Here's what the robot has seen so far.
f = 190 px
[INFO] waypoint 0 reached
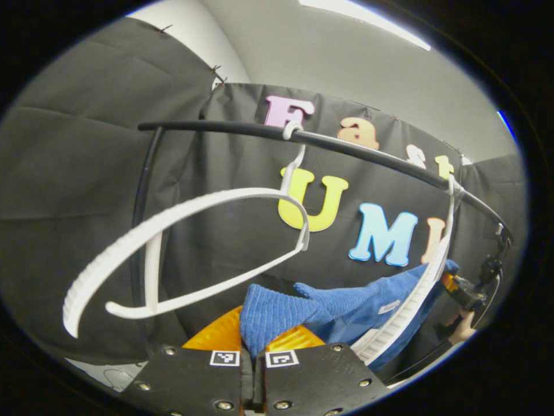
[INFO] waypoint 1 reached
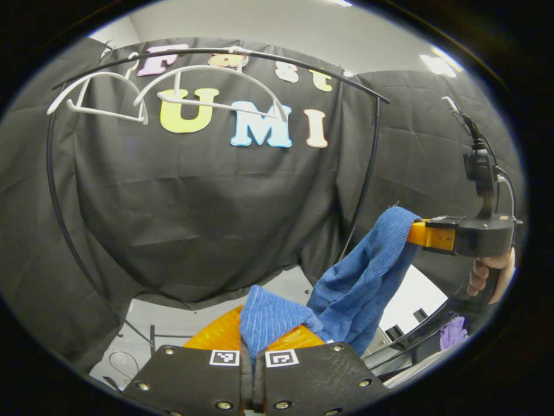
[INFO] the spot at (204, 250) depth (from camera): 34.5in
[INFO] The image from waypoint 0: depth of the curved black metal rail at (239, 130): 9.0in
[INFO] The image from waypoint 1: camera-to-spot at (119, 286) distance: 28.5in
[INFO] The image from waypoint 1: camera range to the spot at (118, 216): 28.2in
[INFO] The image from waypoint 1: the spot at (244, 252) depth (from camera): 37.0in
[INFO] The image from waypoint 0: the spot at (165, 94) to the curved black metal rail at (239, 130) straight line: 35.6in
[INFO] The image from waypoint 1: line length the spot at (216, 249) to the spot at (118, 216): 23.1in
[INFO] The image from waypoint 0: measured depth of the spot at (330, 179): 36.4in
